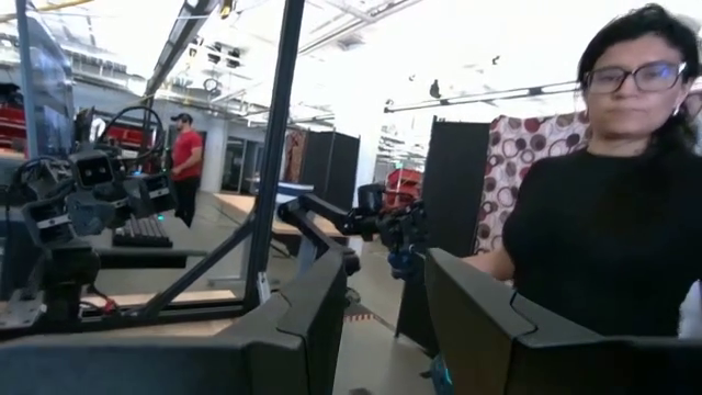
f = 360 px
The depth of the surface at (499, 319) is 0.2 feet.
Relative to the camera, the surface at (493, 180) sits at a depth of 8.4 feet.
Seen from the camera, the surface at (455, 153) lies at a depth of 9.4 feet.
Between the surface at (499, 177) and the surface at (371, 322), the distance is 5.8 feet.
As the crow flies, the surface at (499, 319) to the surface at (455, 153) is 9.7 feet.
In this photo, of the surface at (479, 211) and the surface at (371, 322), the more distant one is the surface at (371, 322).
